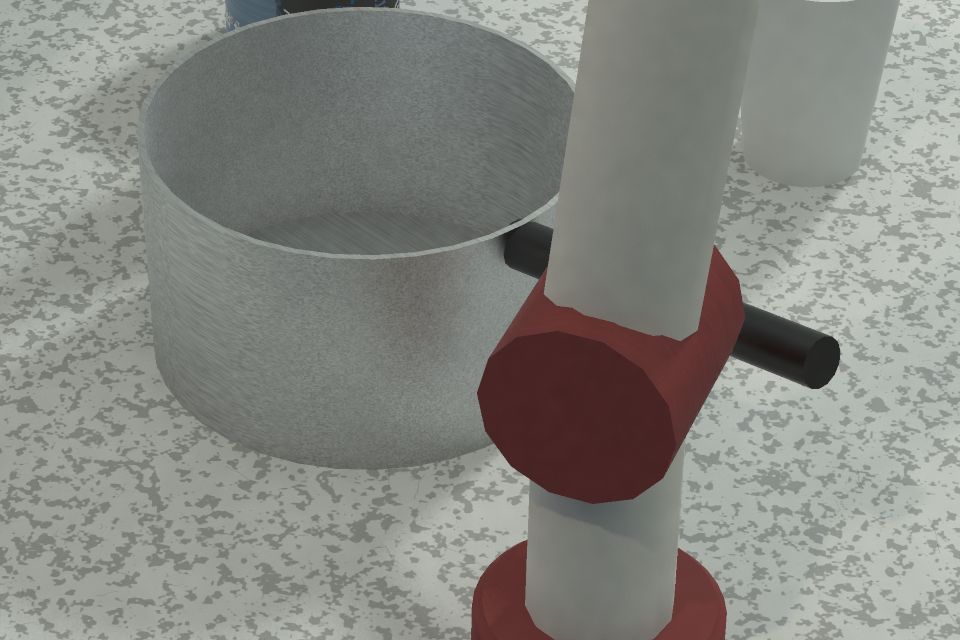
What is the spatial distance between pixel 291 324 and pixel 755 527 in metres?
0.217

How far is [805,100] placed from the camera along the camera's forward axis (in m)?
1.618

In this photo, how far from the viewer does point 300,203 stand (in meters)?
1.614

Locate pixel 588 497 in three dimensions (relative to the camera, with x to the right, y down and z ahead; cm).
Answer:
(4.1, 6.7, 126.8)

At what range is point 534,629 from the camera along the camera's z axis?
134.0 centimetres

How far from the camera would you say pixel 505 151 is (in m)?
1.576

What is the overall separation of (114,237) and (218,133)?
0.085 meters

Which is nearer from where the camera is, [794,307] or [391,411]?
[391,411]

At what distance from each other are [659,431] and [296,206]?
417mm

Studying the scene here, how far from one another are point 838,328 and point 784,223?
0.086 meters

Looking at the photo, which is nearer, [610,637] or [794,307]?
[610,637]

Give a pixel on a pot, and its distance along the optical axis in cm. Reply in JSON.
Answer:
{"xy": [362, 179], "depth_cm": 161.3}

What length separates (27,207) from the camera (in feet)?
5.342

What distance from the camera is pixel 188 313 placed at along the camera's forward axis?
146.4 centimetres

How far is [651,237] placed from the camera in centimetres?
120.9

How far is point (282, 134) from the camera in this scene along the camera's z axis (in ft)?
5.208

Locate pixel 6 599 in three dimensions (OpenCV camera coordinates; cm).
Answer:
(-19.6, 11.6, 140.1)

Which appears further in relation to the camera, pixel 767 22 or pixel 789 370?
pixel 767 22
